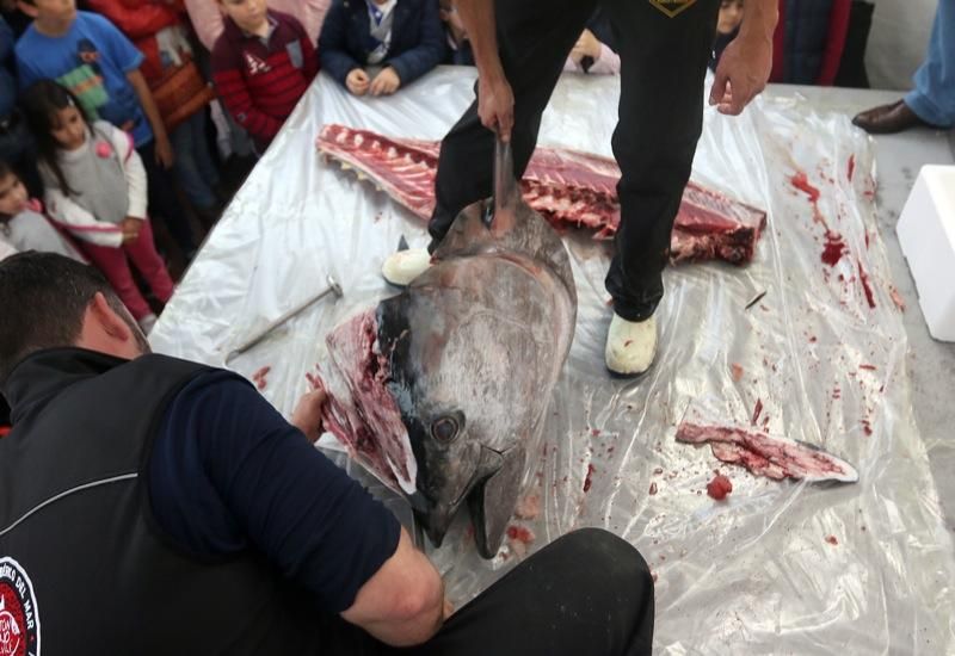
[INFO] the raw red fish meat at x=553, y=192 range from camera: 279 cm
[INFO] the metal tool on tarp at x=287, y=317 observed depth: 259 cm
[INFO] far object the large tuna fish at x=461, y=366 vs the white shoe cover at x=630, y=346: the white shoe cover
